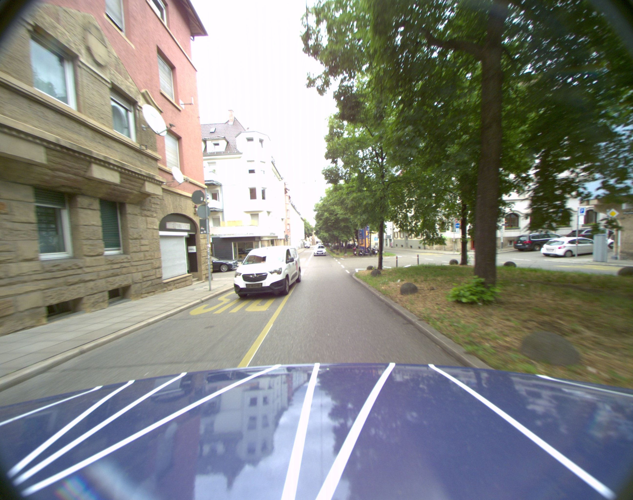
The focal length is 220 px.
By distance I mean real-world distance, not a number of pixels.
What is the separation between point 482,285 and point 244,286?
636 cm

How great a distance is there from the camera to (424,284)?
8.17 m

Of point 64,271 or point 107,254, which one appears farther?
point 107,254

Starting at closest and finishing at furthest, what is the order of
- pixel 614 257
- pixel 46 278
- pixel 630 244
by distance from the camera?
pixel 46 278 → pixel 630 244 → pixel 614 257

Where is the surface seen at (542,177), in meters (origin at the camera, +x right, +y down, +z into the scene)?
(5.54, -1.86, 5.49)

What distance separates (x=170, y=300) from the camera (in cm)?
807

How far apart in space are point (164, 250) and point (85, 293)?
3686 millimetres

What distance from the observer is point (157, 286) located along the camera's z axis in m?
8.72

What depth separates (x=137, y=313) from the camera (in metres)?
6.50

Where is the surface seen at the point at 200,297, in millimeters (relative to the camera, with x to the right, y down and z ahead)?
(-4469, 1727, 8495)

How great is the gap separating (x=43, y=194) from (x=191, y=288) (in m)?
6.43

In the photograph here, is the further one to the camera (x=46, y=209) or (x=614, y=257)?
(x=614, y=257)

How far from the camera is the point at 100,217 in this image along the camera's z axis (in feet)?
22.6

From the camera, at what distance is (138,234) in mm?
7878

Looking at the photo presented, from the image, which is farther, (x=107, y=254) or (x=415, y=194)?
(x=415, y=194)

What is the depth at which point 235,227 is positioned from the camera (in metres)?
25.8

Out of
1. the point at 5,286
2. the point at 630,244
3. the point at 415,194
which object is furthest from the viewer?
the point at 630,244

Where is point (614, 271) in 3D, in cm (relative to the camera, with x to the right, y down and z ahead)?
(1435, 91, 1077)

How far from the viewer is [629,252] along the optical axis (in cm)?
1323

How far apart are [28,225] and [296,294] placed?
704 cm

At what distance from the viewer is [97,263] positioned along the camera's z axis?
21.0 ft

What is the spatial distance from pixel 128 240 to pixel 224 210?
69.9 ft

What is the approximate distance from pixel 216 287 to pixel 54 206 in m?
6.31
